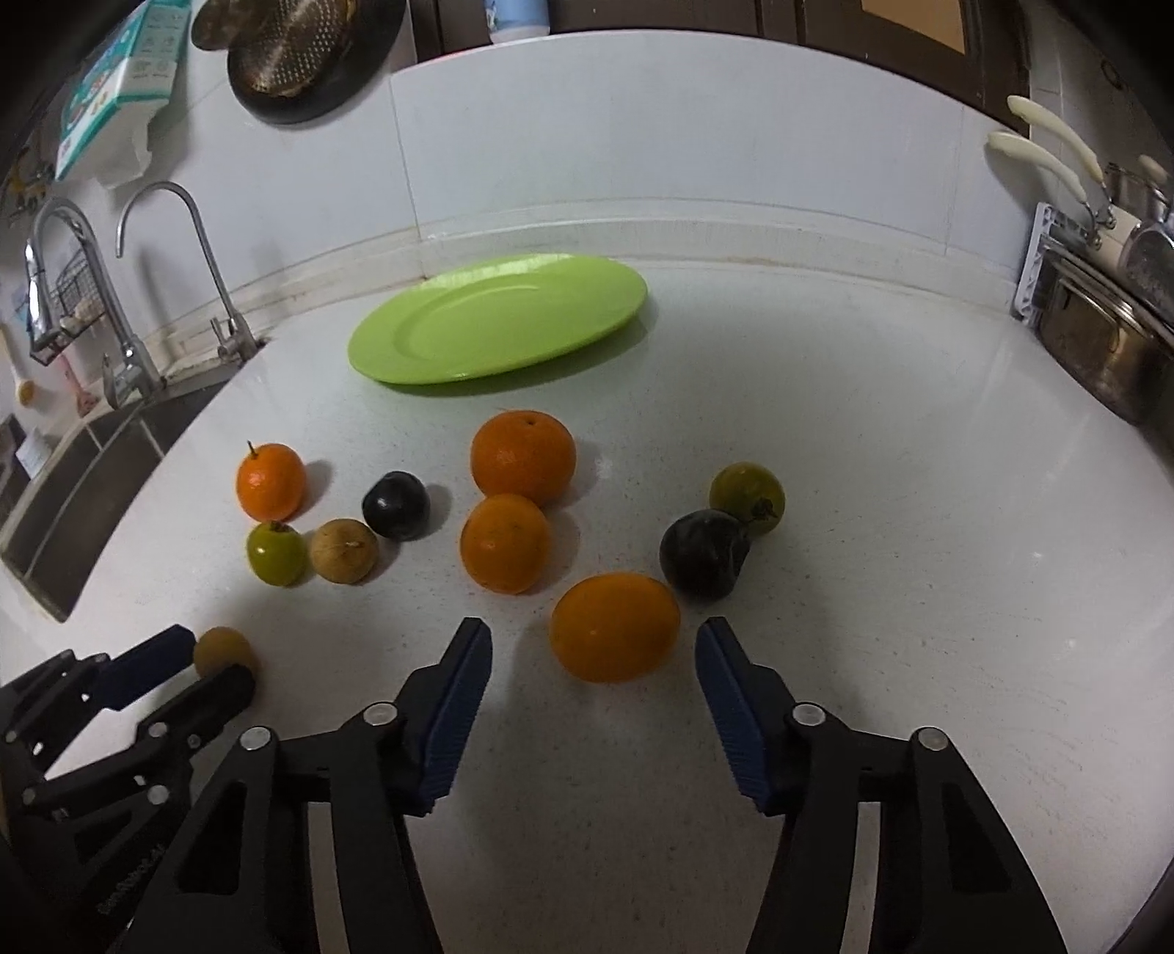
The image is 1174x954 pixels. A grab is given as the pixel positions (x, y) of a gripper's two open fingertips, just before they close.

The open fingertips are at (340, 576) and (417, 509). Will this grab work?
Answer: No

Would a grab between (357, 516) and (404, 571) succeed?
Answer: Yes

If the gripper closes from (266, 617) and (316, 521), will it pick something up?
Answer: Yes

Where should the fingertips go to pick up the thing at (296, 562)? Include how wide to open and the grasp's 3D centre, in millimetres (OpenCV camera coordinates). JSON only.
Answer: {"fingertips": [[251, 604], [324, 528]], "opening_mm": 49, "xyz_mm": [-133, 26, 163]}

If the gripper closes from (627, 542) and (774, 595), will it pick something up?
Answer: Yes

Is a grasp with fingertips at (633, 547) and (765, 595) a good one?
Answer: Yes

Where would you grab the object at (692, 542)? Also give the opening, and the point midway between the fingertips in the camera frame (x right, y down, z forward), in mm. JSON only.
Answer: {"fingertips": [[627, 556], [775, 583]], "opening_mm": 52, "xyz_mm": [37, 22, 149]}

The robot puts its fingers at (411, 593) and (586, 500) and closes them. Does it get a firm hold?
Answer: Yes

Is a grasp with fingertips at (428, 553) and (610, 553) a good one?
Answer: Yes

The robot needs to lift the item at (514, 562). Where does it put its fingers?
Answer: [[441, 587], [583, 536]]

